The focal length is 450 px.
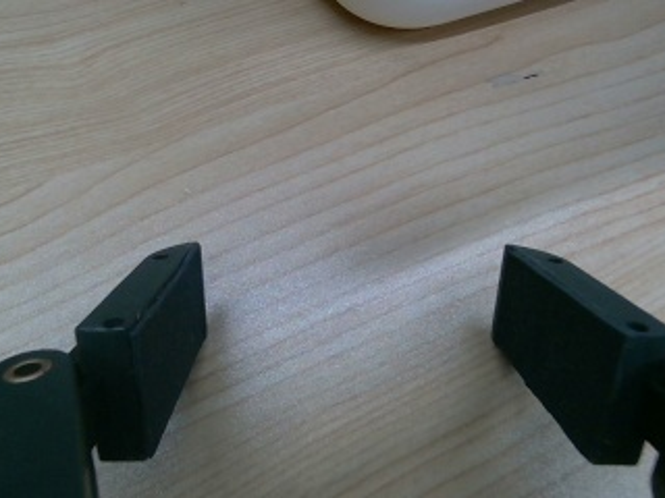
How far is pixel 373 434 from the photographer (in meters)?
0.096

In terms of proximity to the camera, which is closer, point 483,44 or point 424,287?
point 424,287

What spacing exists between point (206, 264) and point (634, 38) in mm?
169

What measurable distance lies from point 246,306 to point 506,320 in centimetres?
5.8

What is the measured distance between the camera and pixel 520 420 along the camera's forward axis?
0.100m

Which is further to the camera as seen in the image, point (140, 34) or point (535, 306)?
point (140, 34)

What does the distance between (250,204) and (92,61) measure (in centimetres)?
8.2

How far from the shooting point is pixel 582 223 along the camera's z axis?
4.93 inches

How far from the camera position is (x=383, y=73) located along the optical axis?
0.150 m

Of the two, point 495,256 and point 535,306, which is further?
point 495,256

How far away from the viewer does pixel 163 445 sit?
93 millimetres

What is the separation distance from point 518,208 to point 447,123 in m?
0.035

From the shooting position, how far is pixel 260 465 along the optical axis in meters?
0.092

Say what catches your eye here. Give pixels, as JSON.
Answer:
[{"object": "bin", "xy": [418, 9]}]

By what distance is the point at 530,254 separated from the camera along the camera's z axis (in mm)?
85

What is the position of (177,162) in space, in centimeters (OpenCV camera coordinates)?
(-4.5, -2.5, 12.9)

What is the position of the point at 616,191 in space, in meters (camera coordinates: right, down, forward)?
(0.080, -0.016, 0.131)

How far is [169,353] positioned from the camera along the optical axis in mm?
73
